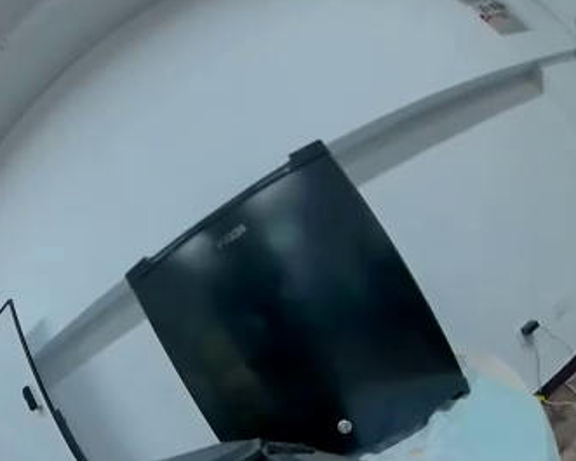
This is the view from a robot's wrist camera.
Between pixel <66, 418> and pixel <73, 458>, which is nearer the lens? The nearer one is pixel <73, 458>.
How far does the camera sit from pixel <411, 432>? The camera is 304 millimetres from pixel <411, 432>.
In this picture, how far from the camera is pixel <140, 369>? Around 942 millimetres.
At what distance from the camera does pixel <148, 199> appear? The camera is 1000 millimetres from pixel <148, 199>.
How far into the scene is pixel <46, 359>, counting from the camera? I'd estimate 934 millimetres.
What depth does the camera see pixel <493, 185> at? Pixel <493, 185> sits about 1072 millimetres away.
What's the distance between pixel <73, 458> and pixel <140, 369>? Somewhere around 494 millimetres.
